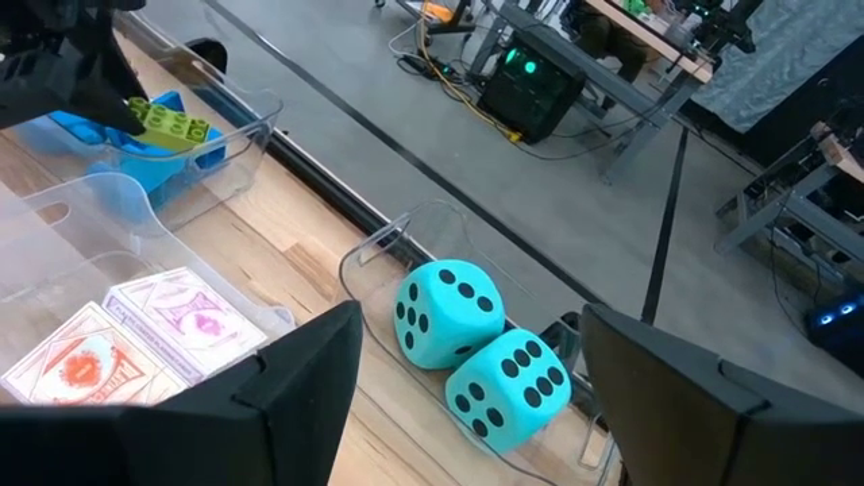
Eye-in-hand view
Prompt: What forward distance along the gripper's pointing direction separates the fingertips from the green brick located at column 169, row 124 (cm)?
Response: About 29 centimeters along the axis.

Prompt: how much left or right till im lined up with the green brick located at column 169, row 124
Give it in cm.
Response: Estimate: 24 centimeters to the left.

